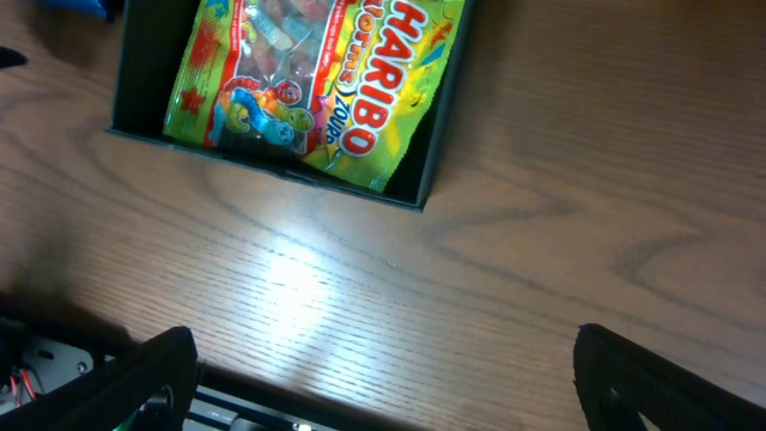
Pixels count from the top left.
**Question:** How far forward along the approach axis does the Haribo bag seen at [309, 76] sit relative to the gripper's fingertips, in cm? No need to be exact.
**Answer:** 21

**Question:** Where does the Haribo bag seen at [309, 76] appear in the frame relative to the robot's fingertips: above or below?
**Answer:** Above

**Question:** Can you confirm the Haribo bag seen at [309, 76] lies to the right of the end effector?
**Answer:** No

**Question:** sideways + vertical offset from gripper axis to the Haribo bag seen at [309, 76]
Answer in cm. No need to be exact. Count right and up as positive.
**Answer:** -5, 5

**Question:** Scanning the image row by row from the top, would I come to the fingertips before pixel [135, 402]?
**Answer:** Yes

